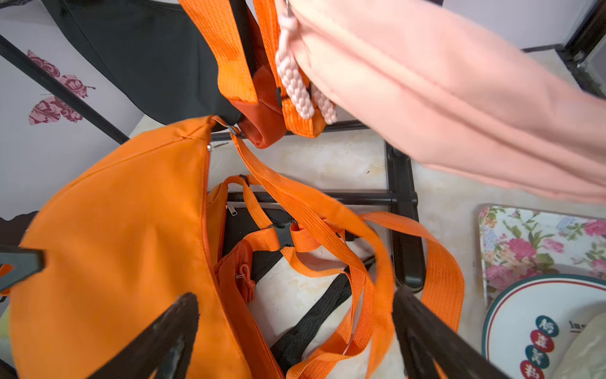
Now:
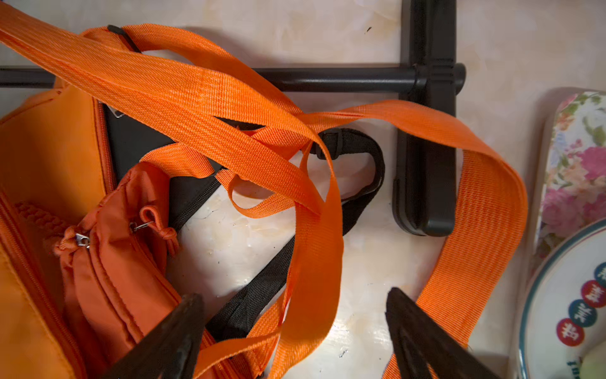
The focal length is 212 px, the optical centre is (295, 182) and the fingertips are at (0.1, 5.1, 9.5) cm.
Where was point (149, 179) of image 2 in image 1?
[246, 249]
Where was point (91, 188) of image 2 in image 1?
[214, 252]
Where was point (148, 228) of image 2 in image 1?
[241, 279]
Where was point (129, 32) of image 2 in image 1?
[247, 177]
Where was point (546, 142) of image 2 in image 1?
[478, 234]
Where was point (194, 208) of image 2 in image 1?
[265, 271]
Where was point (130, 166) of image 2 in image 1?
[237, 241]
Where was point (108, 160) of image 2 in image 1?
[223, 237]
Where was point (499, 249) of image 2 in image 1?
[454, 297]
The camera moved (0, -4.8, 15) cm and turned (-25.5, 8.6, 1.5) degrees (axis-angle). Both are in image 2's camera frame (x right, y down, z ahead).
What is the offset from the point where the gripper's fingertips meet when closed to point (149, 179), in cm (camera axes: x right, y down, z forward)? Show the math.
In image 1: (246, 249)
Lens distortion: small
With the camera's turn undone = (246, 249) rotated by (25.5, -8.6, -1.5) degrees = (214, 155)
Disparity in x = 214 - 149 = 65 px
Pixels from centre = 214 - 295 = -81 px
Depth = (focal length × move right - pixels from centre × move ahead) / disparity = (212 × 0 - (-81) × 15) / 65 = (0 - (-1215)) / 65 = 1215 / 65 = 18.7 cm
Right of the camera = (x - centre x) × depth / focal length = (149 - 295) × 18.7 / 212 = -12.9 cm
Down from the camera = (y - centre y) × depth / focal length = (179 - 182) × 18.7 / 212 = -0.3 cm
From the fingertips = (right, down, depth) - fingertips = (-12.9, -0.3, 18.7) - (0.1, 5.1, 9.5) = (-13.0, -5.4, 9.2) cm
If I closed now, would that point be between the fingertips? no
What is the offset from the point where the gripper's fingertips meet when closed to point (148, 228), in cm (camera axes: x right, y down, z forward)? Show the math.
In image 1: (241, 279)
Lens distortion: small
With the camera's turn undone = (241, 279) rotated by (25.5, -8.6, -1.5) degrees = (213, 182)
Disparity in x = 213 - 148 = 65 px
Pixels from centre = 213 - 295 = -82 px
Depth = (focal length × move right - pixels from centre × move ahead) / disparity = (212 × 0 - (-82) × 15) / 65 = (0 - (-1230)) / 65 = 1230 / 65 = 18.9 cm
Right of the camera ≈ -13.1 cm
Down from the camera ≈ 3.9 cm
From the fingertips = (right, down, depth) - fingertips = (-13.1, 3.9, 18.9) - (0.1, 5.1, 9.5) = (-13.2, -1.2, 9.4) cm
If I closed now, would that point be between the fingertips? no
